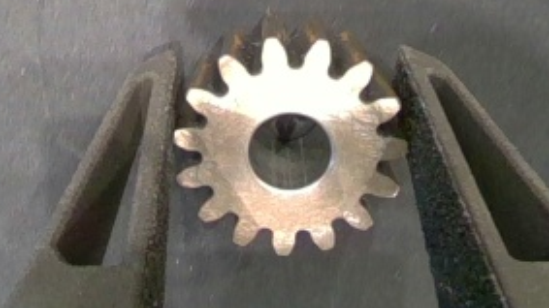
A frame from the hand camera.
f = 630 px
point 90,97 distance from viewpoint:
14 centimeters
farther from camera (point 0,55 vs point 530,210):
point 0,55
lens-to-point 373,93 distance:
11 centimeters
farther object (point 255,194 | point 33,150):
point 33,150
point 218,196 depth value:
12 centimeters
